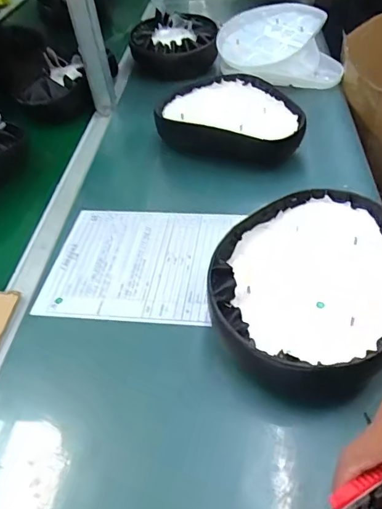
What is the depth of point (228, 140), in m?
0.846
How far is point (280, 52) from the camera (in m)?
1.018
